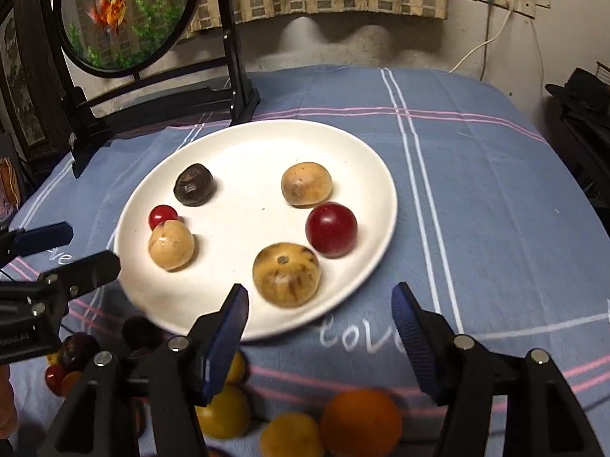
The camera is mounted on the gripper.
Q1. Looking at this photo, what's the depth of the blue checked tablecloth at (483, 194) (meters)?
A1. 0.233

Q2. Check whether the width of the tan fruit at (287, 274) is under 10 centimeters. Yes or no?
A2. yes

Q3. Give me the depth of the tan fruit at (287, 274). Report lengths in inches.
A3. 6.5

